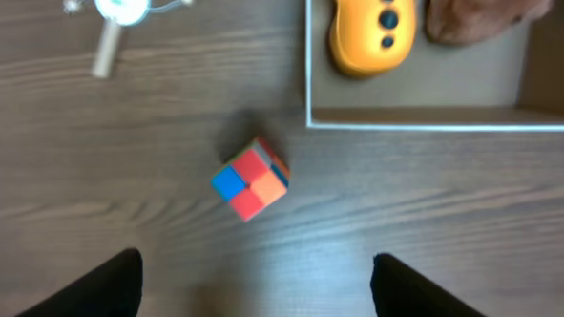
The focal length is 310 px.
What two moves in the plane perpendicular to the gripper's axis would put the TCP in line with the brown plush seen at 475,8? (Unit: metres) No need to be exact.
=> To line the gripper up with the brown plush seen at 475,8 in its own frame, it should move 0.15 m to the right and 0.07 m up.
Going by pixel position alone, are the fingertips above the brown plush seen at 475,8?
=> No.
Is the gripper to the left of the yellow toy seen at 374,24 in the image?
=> Yes.
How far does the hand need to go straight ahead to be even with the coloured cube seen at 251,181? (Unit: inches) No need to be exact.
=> 6 in.
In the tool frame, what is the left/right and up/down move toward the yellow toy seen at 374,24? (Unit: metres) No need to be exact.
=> Aligning the claw with the yellow toy seen at 374,24 in the gripper's own frame takes 0.08 m to the right and 0.06 m up.
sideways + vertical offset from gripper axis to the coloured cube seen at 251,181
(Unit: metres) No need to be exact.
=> It's 0.01 m to the left and 0.07 m down in the gripper's frame.
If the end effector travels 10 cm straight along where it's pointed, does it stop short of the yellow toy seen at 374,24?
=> Yes.
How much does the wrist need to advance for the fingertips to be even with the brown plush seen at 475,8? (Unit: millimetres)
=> About 158 mm.
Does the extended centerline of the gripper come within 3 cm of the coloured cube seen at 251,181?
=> No.
